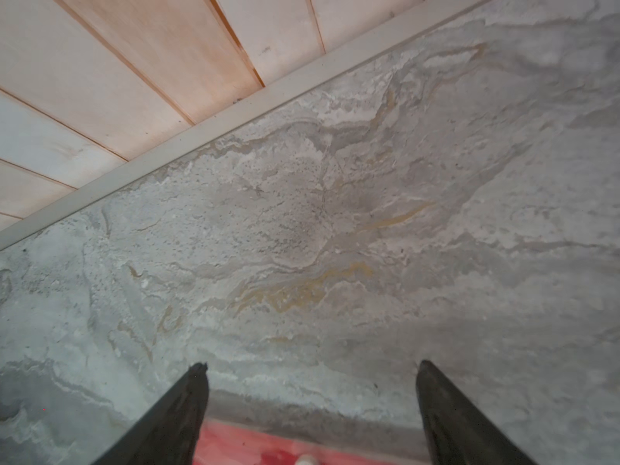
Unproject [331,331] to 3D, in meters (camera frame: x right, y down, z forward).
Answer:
(0.010, 0.043, 0.123)

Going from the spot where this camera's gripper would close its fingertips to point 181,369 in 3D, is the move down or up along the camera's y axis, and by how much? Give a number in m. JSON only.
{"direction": "down", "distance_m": 0.022}

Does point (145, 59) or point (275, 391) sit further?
point (145, 59)

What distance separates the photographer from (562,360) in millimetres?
95

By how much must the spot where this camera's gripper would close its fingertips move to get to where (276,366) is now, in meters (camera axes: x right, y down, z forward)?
(-0.015, 0.013, 0.033)

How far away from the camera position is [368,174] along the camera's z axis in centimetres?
13.3

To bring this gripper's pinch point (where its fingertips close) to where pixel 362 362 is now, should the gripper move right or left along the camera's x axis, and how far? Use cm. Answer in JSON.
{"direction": "right", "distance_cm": 2.4}

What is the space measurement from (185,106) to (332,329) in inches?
7.18

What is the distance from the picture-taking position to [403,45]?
0.468 feet

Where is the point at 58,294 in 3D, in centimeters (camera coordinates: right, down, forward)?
(-18.2, 4.2, 18.9)

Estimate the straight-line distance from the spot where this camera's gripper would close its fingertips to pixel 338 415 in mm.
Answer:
35

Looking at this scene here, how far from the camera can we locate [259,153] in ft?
0.515

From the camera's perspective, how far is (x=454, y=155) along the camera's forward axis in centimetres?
12.1

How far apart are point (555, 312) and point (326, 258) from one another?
9.2 cm

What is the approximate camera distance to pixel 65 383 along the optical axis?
0.171 m

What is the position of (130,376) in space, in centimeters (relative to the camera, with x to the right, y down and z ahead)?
(-10.5, 7.9, 15.5)

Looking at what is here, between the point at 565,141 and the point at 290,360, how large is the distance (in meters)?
0.151

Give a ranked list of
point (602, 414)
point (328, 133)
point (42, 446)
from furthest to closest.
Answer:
1. point (42, 446)
2. point (328, 133)
3. point (602, 414)

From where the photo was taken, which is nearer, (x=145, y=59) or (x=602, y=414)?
(x=602, y=414)

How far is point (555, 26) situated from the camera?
4.62 inches

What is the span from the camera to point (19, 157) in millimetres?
201

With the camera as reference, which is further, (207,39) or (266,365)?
(207,39)

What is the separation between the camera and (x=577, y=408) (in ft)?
0.301

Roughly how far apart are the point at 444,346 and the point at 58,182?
31.9 cm

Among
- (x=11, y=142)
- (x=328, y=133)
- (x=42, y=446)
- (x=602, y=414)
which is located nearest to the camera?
(x=602, y=414)

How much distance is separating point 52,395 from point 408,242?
0.239 meters

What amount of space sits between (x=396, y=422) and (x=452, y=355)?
34 millimetres
